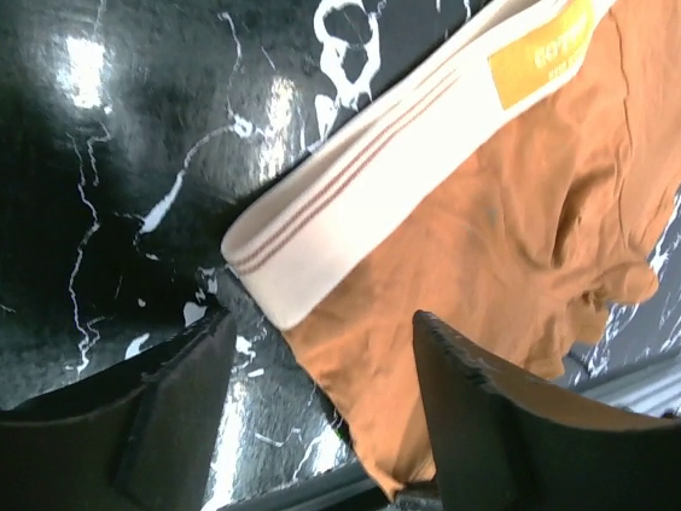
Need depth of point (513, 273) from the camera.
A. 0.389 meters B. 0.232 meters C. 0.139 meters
B. 0.232 meters
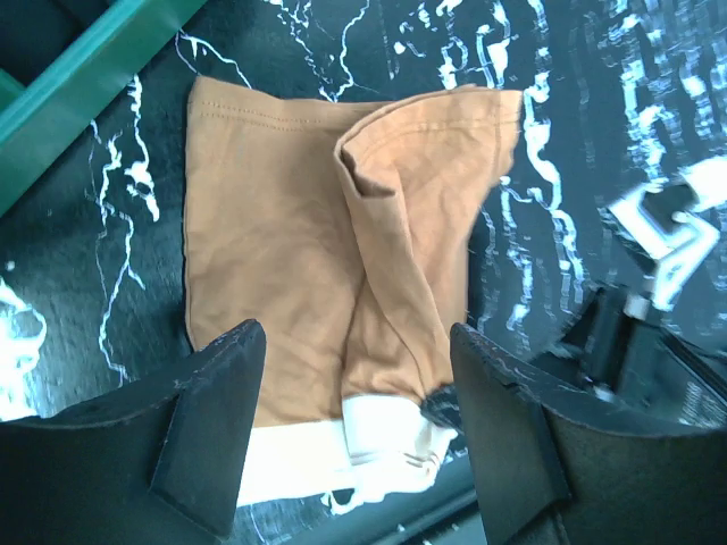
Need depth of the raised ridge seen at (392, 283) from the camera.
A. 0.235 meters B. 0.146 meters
A. 0.235 meters
